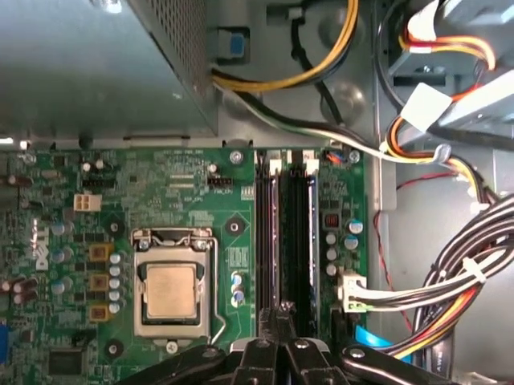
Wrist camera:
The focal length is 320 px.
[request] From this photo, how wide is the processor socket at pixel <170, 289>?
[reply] ~46 mm
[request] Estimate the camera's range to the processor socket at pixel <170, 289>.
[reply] ~192 mm
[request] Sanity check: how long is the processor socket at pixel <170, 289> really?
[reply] ~67 mm
